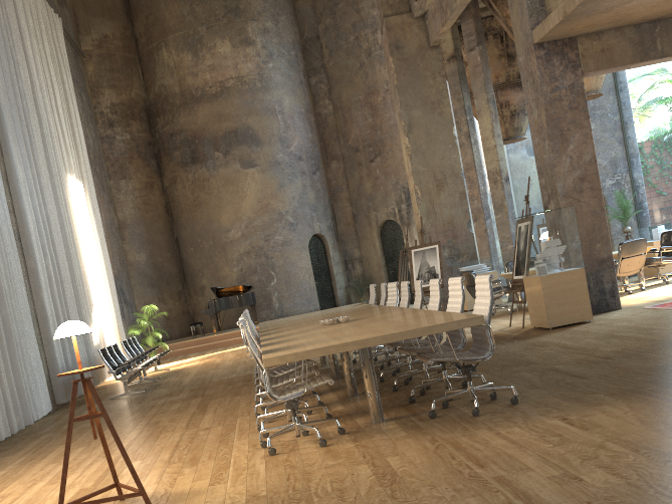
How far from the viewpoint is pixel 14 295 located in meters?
12.2

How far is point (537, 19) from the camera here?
12.9 m

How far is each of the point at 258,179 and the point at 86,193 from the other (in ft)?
22.1

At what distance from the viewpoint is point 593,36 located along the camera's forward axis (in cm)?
1294

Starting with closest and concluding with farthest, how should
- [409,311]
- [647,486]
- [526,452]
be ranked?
[647,486] → [526,452] → [409,311]

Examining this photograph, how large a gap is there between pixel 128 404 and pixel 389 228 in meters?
15.5

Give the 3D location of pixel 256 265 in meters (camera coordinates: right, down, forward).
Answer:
(-2.32, 0.40, 25.75)

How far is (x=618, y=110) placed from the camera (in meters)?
19.7

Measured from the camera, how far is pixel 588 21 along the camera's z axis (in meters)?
12.2

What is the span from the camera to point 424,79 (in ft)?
65.0

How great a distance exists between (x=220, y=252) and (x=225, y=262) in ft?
1.08

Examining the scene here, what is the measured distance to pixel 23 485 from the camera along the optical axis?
7206mm

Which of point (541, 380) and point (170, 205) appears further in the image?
point (170, 205)

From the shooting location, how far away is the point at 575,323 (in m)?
12.0

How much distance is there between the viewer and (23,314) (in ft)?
41.4

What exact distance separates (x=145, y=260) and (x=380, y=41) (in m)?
9.33

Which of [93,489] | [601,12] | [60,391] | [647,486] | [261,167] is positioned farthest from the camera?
[261,167]

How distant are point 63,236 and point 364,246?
12.6 metres

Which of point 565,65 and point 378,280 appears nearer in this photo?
point 565,65

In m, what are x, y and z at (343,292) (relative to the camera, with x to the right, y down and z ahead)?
(0.21, 1.26, 27.22)

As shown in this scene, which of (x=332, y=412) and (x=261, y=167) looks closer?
(x=332, y=412)

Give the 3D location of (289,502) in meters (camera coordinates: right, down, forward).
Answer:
(-0.26, 1.45, 4.98)

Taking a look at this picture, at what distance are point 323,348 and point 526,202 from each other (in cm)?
759
